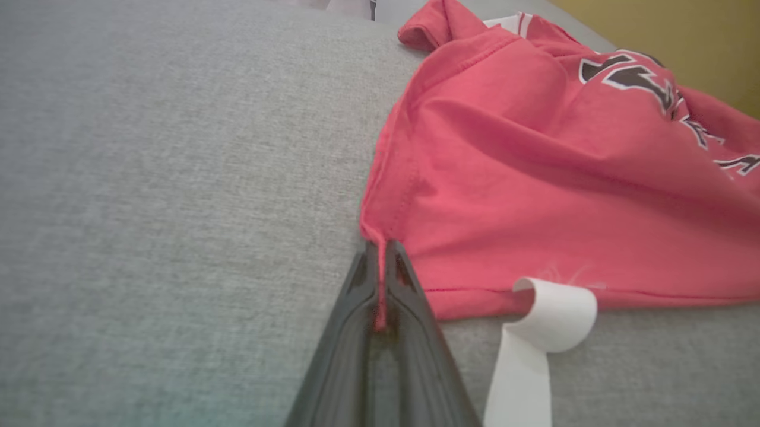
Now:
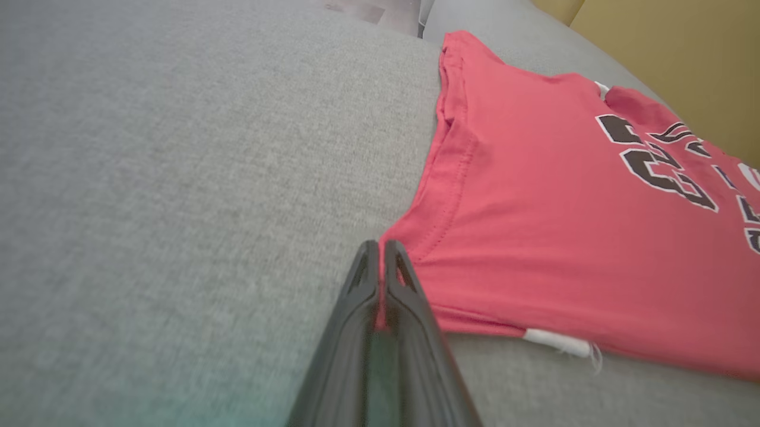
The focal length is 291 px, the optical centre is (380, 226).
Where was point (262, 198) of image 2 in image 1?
[70, 278]
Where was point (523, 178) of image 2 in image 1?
[450, 183]
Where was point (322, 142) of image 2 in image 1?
[173, 175]
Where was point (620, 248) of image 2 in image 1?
[570, 258]
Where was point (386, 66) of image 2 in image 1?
[285, 55]
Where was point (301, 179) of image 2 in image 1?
[132, 237]
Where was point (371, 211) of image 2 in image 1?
[233, 268]
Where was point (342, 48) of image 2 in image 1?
[231, 38]
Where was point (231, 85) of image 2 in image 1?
[60, 111]
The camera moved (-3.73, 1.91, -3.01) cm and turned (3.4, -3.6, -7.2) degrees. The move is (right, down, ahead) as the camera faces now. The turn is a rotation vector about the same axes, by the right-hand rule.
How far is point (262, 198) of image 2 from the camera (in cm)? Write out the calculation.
Match in image 1: (70, 278)
Lens distortion: too large to triangulate
Depth: about 11.1 cm
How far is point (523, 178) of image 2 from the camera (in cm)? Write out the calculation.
Match in image 1: (450, 183)
Lens distortion: small
Corrected for the turn = (450, 183) rotated by (-3.4, 3.6, 7.2) degrees = (473, 210)
Parallax in x = 473 - 523 = -50 px
Pixels from centre = 473 - 380 = 93 px
Depth = (focal length * move right - pixels from centre * move ahead) / parallax = (291 * (-3.73) - 93 * (-3.01)) / (-50) = (-1085.43 - (-279.93)) / (-50) = -805.5 / (-50) = 16.1 cm
